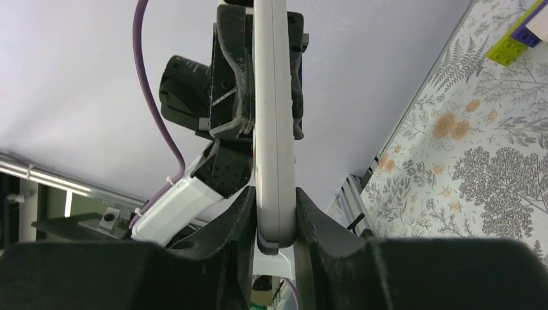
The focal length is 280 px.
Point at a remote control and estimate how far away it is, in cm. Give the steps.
Pixel: (276, 174)
Edges: (255, 127), (293, 126)
Apparent size = sqrt((293 - 255)^2 + (127 - 126)^2) = 38 px
Actual size ≈ 1.6 cm
Distance = focal length * actual size / apparent size = 280 * 1.6 / 38 = 11.8 cm
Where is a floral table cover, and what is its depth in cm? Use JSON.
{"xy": [478, 161], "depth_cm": 36.6}
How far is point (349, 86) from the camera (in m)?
0.65
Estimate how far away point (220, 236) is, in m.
0.08
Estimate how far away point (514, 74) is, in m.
0.36
